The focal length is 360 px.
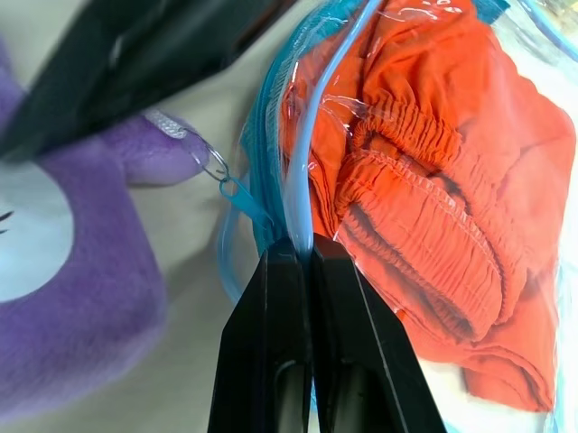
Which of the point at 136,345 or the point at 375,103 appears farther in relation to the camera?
the point at 375,103

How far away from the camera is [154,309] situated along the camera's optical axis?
0.10 metres

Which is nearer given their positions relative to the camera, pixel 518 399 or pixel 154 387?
pixel 154 387

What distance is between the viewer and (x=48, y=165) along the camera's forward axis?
0.10 m

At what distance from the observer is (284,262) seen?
2.94 inches

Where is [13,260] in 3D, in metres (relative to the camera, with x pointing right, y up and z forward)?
(-0.069, -0.012, 0.091)

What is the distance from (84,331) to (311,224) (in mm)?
61

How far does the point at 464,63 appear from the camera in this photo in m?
0.16

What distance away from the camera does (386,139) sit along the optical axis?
0.13 meters

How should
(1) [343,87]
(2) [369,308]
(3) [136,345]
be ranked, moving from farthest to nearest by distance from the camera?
(1) [343,87] → (3) [136,345] → (2) [369,308]

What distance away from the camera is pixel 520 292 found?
0.15m

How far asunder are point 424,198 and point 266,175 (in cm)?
5.7

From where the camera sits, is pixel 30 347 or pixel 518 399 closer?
pixel 30 347

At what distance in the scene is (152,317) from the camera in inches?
3.85

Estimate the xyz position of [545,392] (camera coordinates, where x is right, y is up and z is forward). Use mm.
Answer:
(110, -75, 146)

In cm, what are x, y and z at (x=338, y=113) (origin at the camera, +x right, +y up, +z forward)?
(2.0, 3.7, 12.8)

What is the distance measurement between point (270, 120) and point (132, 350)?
7.8 cm

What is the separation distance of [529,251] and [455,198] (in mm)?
52

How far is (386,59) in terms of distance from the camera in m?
0.14

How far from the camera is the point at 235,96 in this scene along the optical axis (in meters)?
0.15

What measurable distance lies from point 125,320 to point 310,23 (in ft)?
0.39

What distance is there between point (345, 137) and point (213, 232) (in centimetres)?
5.8

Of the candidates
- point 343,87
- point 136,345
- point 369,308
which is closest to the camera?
point 369,308
